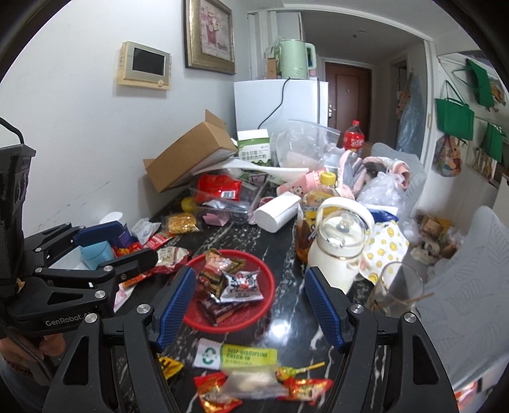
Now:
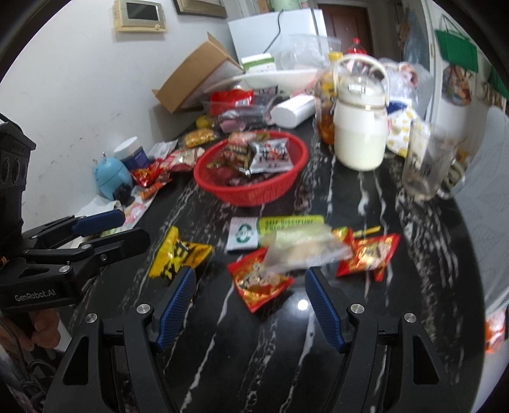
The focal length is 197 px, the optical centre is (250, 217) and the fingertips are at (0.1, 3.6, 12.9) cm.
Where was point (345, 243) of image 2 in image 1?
[284, 386]
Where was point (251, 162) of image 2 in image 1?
[222, 293]
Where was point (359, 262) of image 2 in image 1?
[295, 397]
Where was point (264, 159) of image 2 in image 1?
[235, 290]
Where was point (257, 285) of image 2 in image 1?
[215, 401]
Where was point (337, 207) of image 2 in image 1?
[293, 339]
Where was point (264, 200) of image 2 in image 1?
[229, 330]
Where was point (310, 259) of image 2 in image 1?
[255, 393]
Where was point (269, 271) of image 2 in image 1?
[224, 395]
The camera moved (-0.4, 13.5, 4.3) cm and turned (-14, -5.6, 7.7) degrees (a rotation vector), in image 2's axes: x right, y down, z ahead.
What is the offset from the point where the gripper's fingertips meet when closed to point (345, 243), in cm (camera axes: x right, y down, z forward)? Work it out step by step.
Same point in image 1: (284, 386)
Lens distortion: too large to triangulate
Depth ~ 17.8 cm
Right of the camera ~ 9.4 cm
Down from the camera ~ 2.6 cm
From the fingertips = (right, down, depth) - fingertips = (9.4, 2.6, 17.8) - (0.1, 3.6, 12.9) = (9.3, -1.0, 4.9) cm
Between the fingers? no
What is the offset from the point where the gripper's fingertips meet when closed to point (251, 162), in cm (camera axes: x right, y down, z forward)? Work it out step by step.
Same point in image 1: (222, 293)
Lens distortion: too large to triangulate
Depth ~ 30.0 cm
Right of the camera = (x - centre x) * depth / focal length = (251 - 250) * 30.0 / 197 = 0.2 cm
Down from the camera = (y - centre y) * depth / focal length = (162 - 217) * 30.0 / 197 = -8.4 cm
From the fingertips = (right, down, depth) - fingertips = (0.2, -8.4, 30.0) - (0.1, 3.6, 12.9) = (0.1, -12.0, 17.1) cm
Between the fingers? no
